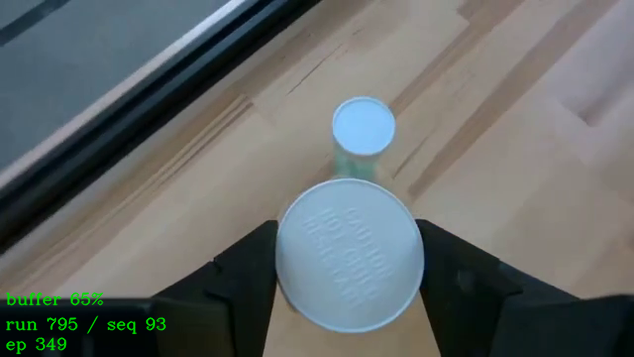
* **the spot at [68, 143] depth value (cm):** 20
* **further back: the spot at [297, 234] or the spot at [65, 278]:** spot at [65, 278]
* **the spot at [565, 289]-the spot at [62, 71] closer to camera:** spot at [565, 289]
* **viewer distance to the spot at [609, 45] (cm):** 21
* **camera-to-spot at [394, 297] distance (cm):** 9
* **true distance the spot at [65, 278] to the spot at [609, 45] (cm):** 37
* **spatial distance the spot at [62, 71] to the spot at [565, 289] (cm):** 145
